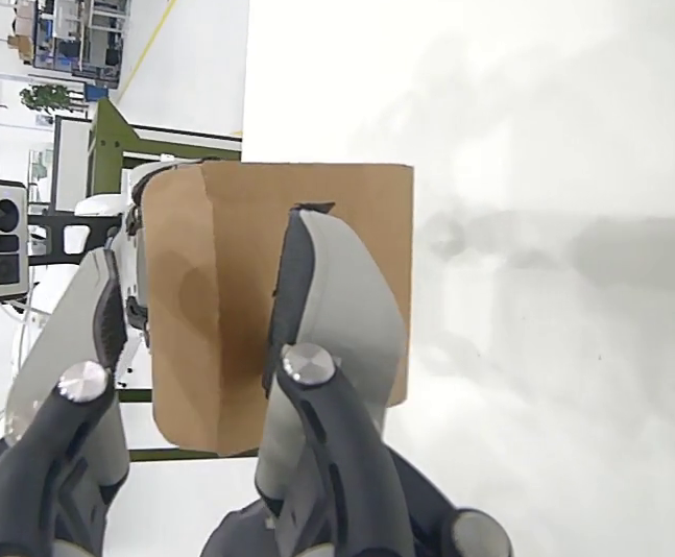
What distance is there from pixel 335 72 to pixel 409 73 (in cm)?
10.2

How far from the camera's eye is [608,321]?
9.86 inches

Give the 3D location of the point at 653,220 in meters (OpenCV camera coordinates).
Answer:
(0.129, -0.025, 0.232)

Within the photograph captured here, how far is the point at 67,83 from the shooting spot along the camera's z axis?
3673 mm

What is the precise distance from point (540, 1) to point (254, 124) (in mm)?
379

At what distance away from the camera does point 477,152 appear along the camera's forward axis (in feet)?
1.02

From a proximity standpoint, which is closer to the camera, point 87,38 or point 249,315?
point 249,315

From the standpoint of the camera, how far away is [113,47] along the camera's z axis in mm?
3620

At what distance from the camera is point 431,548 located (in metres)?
0.08

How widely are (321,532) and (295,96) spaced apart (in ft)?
1.58

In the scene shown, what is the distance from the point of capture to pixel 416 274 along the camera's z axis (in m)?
0.36

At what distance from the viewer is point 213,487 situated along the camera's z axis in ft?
7.26

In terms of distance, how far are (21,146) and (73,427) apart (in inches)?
218.12

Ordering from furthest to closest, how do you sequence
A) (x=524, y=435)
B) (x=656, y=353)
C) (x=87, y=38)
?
(x=87, y=38), (x=524, y=435), (x=656, y=353)

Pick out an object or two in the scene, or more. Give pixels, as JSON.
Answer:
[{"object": "carton", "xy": [198, 310]}]

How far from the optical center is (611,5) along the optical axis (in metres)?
0.24

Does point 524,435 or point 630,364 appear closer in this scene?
point 630,364

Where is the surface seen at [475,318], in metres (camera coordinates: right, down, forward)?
(0.078, 0.022, 0.317)
